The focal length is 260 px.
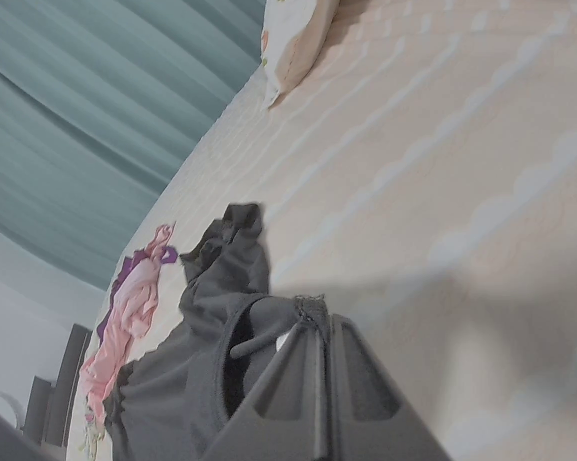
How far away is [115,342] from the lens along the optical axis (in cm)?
51.7

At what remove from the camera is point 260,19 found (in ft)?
3.546

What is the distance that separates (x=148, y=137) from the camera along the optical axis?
147.3cm

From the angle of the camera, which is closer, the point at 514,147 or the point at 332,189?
the point at 514,147

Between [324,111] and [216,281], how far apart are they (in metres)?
0.231

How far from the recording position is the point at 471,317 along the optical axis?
0.098 meters

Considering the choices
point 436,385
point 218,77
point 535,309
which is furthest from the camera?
point 218,77

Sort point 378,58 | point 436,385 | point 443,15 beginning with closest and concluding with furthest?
1. point 436,385
2. point 443,15
3. point 378,58

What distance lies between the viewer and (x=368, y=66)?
26.6 cm

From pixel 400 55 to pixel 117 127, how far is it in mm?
1732

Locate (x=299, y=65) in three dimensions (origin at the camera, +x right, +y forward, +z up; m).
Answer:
(0.015, 0.405, 0.293)

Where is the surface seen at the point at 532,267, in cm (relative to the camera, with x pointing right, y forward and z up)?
(10.3, 8.4, -2.0)

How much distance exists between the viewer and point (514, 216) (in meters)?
0.098

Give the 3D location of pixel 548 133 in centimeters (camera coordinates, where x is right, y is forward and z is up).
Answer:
(13.9, 9.1, 4.6)

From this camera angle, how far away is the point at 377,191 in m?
0.178

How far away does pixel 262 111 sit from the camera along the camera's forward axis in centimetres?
51.2

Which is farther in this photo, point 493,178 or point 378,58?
point 378,58

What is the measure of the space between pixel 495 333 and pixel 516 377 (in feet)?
0.067

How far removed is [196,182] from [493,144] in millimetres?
715

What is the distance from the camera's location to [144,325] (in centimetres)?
47.0

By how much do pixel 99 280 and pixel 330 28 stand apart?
9.999 ft

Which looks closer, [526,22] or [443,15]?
[526,22]

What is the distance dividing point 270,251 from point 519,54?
26.6 centimetres
